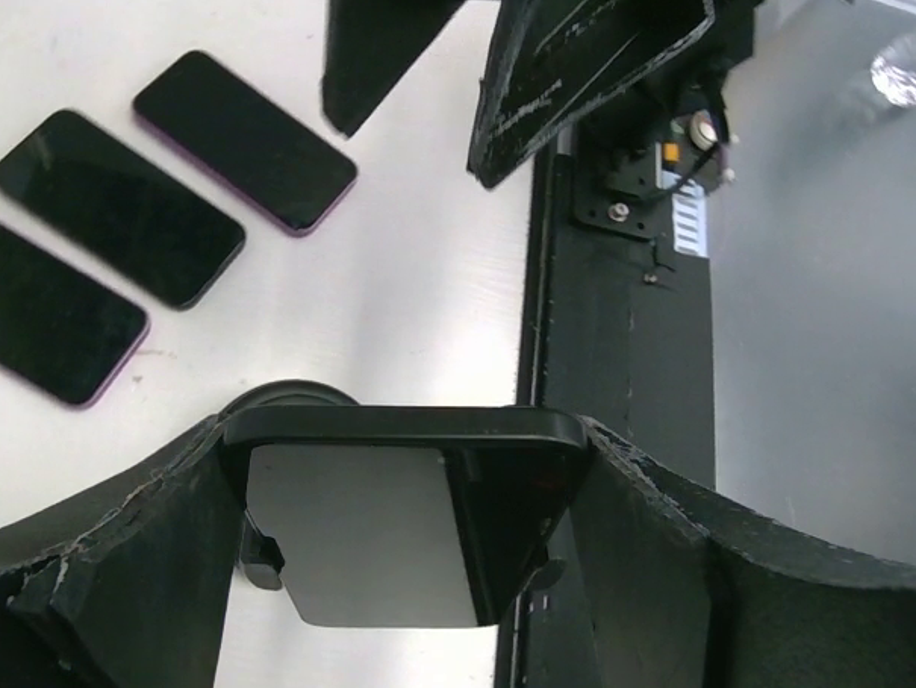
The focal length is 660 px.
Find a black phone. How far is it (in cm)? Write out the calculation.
Position in the image: (79, 179)
Endpoints: (24, 141), (219, 275)
Apparent size = √((219 - 24)² + (275 - 141)²) = 237 px
Real size ≈ 14.8 cm
Distance = focal length × real size / apparent size = 660 × 14.8 / 237 = 41.2 cm
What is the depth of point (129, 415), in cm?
37.6
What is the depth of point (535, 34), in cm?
17.8
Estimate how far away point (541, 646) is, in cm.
38.8
